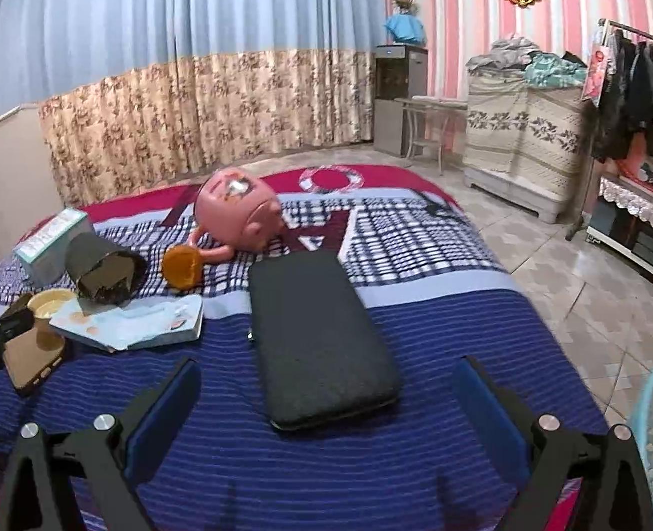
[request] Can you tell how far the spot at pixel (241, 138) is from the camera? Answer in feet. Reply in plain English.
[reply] That's 7.5 ft.
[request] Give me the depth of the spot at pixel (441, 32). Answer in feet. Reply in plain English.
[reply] Looks like 6.3 ft.
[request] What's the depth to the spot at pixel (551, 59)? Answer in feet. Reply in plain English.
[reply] Estimated at 3.6 ft.
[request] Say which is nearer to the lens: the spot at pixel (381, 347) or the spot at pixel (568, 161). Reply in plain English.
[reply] Going with the spot at pixel (381, 347).
